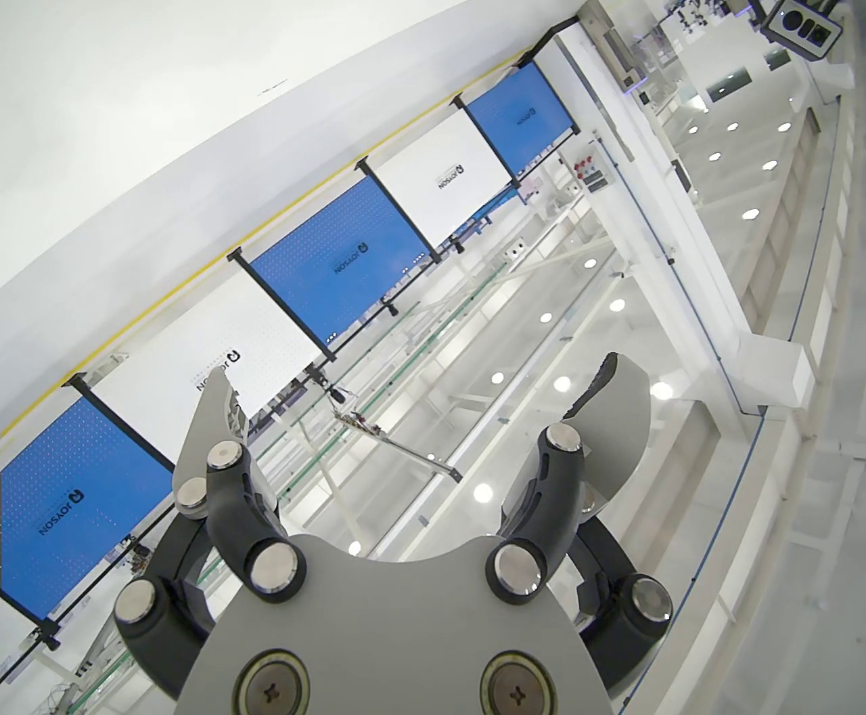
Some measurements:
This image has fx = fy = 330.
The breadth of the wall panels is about 0.77 meters.
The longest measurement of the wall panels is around 1.10 meters.
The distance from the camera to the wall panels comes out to 2.46 meters.
